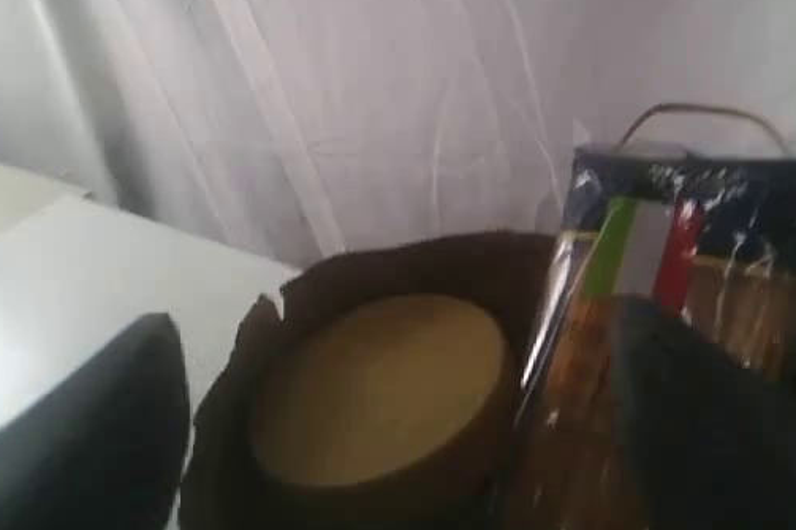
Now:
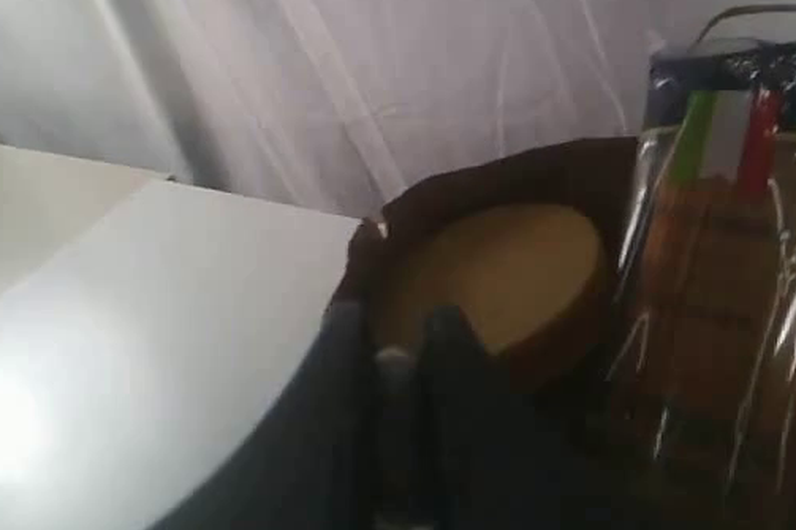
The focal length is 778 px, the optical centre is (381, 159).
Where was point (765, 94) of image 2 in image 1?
[687, 210]
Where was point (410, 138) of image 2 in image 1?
[343, 176]
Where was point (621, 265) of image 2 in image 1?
[525, 380]
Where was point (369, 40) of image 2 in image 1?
[309, 73]
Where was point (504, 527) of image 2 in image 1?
on the gripper
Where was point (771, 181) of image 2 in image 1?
[686, 309]
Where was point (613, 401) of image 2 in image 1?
out of view
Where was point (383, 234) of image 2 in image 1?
[280, 318]
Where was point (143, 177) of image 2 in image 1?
[57, 191]
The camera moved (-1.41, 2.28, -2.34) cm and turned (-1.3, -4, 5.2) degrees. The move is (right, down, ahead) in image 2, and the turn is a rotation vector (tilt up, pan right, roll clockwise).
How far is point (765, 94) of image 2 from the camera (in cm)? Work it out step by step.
Same point in image 1: (687, 210)
Lens distortion: small
Without the rotation = (687, 210) rotated by (1.3, 4, -5.2) degrees = (754, 162)
Disparity in y = 162 - 94 = 68 px
Pixels from centre = 162 - 159 = 3 px
Depth = (focal length * move down - pixels from centre * move ahead) / disparity = (778 * 2.28 - 3 * (-2.34)) / 68 = (1773.84 - (-7.02)) / 68 = 1780.86 / 68 = 26.2 cm
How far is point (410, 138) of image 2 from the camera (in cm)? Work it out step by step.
Same point in image 1: (343, 176)
Lens distortion: small
Without the rotation = (343, 176) rotated by (1.3, 4, -5.2) degrees = (398, 159)
Disparity in y = 159 - 138 = 21 px
Pixels from centre = 159 - 159 = 0 px
Depth = (focal length * move down - pixels from centre * move ahead) / disparity = (778 * 2.28 - 0 * (-2.34)) / 21 = (1773.84 - 0) / 21 = 1773.84 / 21 = 84.5 cm
